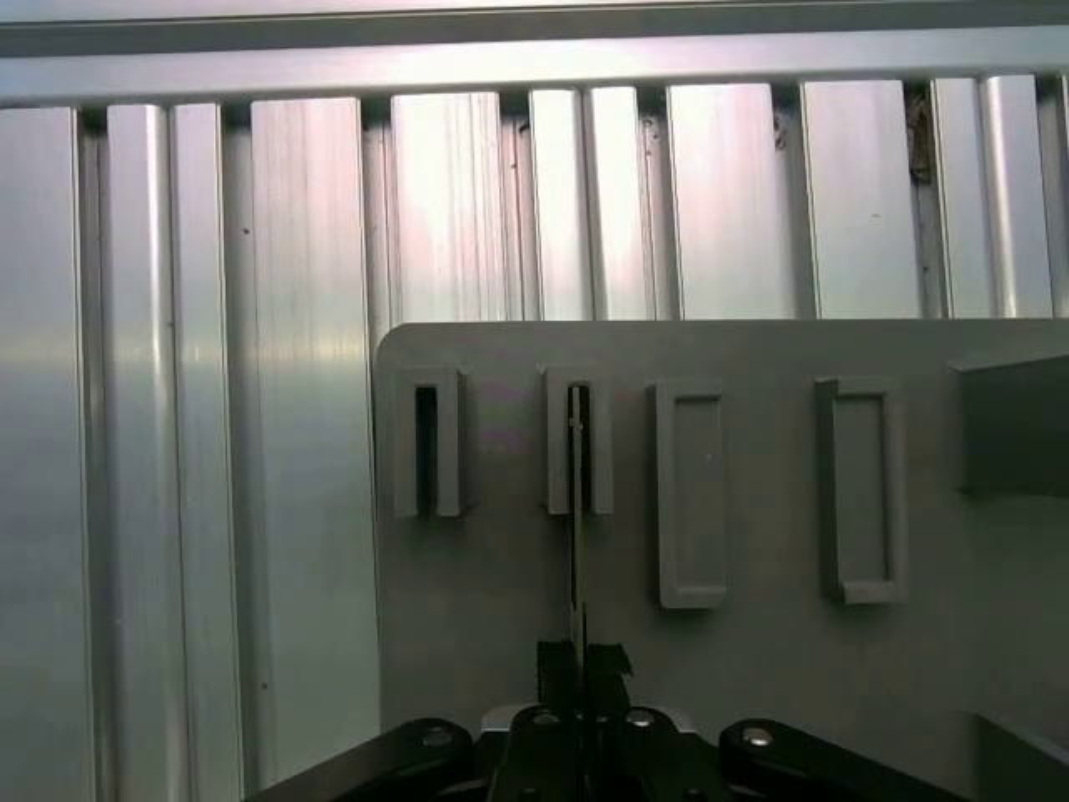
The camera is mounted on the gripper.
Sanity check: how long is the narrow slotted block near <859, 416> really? roughly 5.7cm
